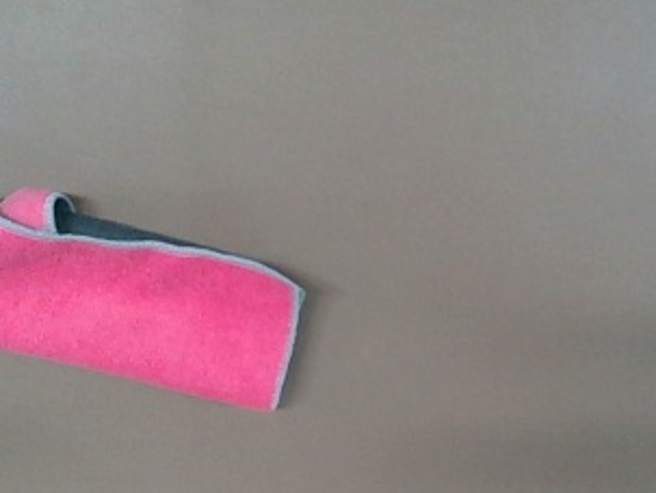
The spot at pixel (501, 342) is how far from the camera?
550 millimetres
I'd like to know the distance between the spot at pixel (412, 176) and the spot at pixel (501, 342).
124 millimetres
what is distance of the spot at pixel (105, 357) to the camera
540 millimetres
Find the depth of the spot at pixel (412, 176).
537 millimetres
What's the camera depth reading for the spot at pixel (113, 204)?
540 millimetres
Length of the straight line joining the spot at pixel (334, 215) and the spot at pixel (113, 204)?
141 millimetres
